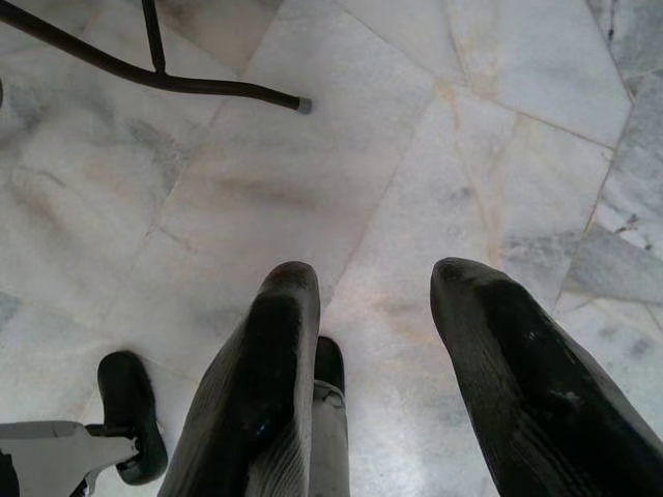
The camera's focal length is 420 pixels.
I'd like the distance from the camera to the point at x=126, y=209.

69.9 cm.

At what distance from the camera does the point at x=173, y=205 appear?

69.6 cm.

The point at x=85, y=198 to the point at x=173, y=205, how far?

15.6 cm.

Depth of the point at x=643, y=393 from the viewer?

64.1 cm.

